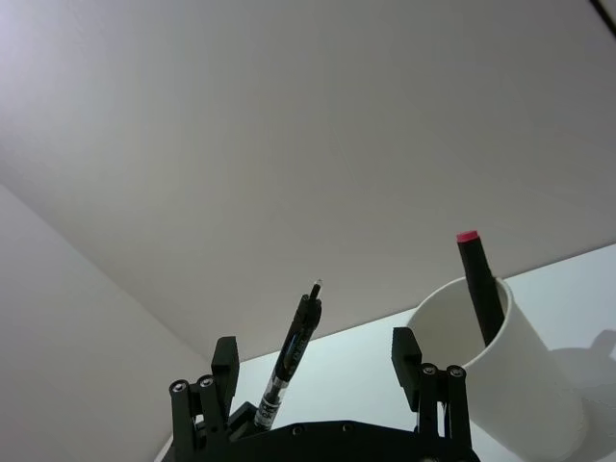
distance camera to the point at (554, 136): 32 cm
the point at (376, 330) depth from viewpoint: 56 cm
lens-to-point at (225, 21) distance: 38 cm
